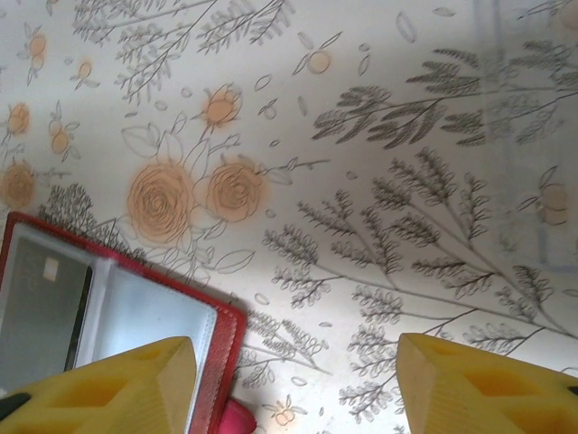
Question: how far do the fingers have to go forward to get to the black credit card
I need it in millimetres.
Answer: approximately 86 millimeters

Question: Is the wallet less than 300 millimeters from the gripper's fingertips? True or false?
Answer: true

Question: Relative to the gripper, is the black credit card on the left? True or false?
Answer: true

